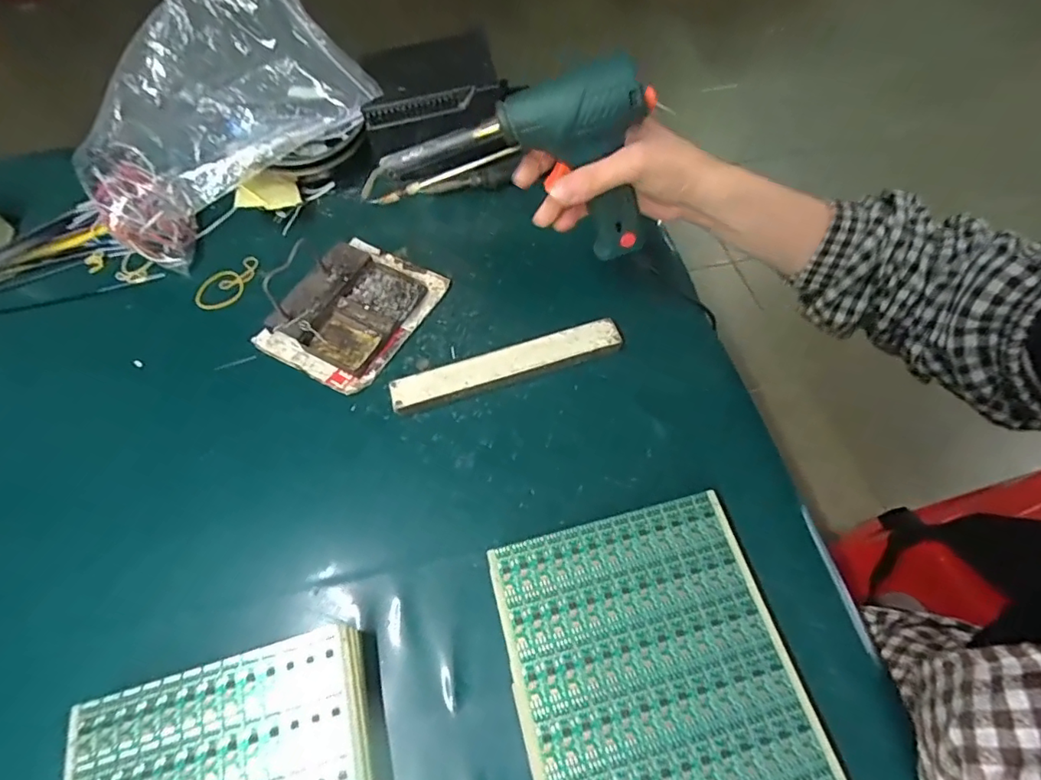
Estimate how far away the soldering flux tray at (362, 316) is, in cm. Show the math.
Endpoints: (251, 340), (449, 278)
True size ≈ 19.2 cm
Apparent size = sqrt((449 - 251)^2 + (340 - 278)^2) = 207 px
Focal length ≈ 530 px
Depth = focal length * true size / apparent size = 530 * 19.2 / 207 = 49.2 cm
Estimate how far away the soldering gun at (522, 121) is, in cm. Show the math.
Endpoints: (362, 190), (634, 190)
True size ≈ 19.0 cm
Apparent size = 634 - 362 = 272 px
Depth = focal length * true size / apparent size = 530 * 19.0 / 272 = 37.0 cm
